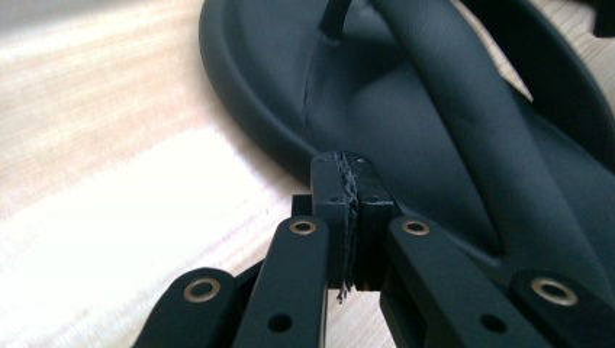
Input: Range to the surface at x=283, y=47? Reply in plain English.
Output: The depth is 14.6 cm.
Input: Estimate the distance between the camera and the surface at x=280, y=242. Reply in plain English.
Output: Somewhere near 6.7 cm.
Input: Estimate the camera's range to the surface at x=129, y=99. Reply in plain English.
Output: It's about 13.1 cm away.
